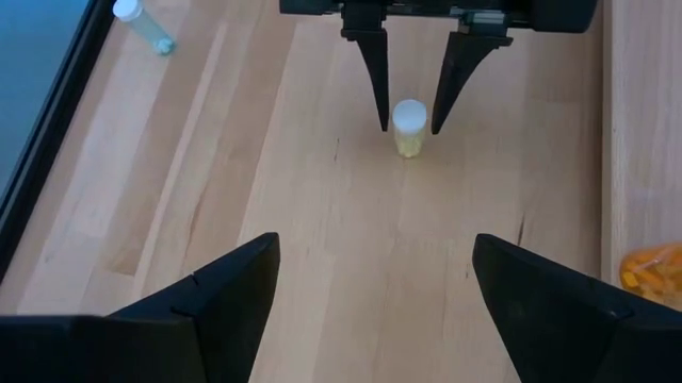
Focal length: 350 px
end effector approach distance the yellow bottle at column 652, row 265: 3.4 in
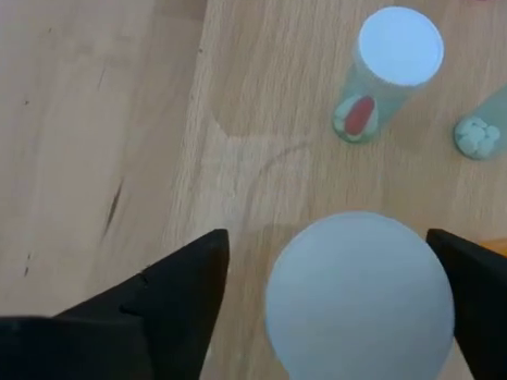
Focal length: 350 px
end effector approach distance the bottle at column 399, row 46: 0.7 in
